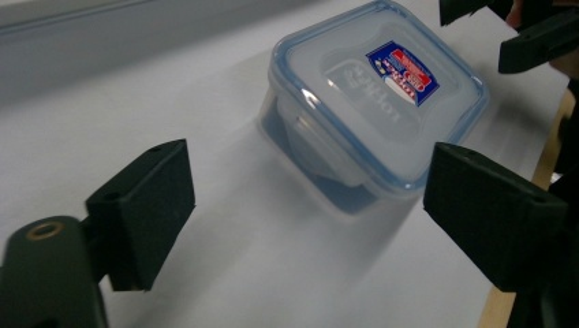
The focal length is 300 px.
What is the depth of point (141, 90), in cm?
15.5
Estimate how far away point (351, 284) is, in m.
0.145
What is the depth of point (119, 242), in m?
0.069
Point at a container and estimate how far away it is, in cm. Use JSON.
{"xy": [377, 94], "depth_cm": 13.7}
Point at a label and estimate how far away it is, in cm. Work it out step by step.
Location: (404, 74)
Opposite edges: (379, 48), (428, 97)
Span in pixels = sqrt((428 - 379)^2 + (97 - 48)^2) = 69 px
Physical span: about 3.6 cm
Distance = focal length * physical span / span in pixels = 300 * 3.6 / 69 = 15.7 cm
